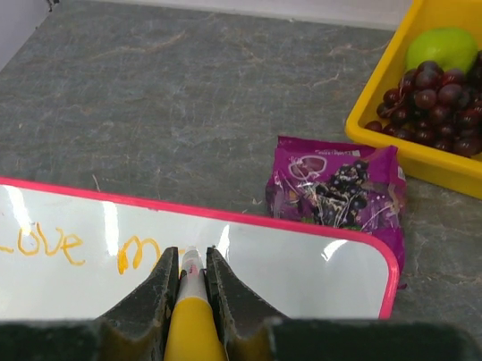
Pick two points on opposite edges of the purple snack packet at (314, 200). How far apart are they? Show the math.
True size ≈ 13.2 cm
Endpoints: (266, 196), (403, 210)
Size in the image = √((403 - 266)² + (210 - 196)²) = 138 px
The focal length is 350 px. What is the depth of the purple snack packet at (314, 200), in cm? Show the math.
Distance from the camera = focal length · true size / size in the image = 350 · 13.2 / 138 = 33.5 cm
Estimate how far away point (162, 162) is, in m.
0.49
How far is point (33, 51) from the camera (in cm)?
69.5
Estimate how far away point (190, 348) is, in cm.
7.2
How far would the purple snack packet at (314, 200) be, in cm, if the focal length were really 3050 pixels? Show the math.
Distance from the camera = focal length · true size / size in the image = 3050 · 13.2 / 138 = 291.7 cm
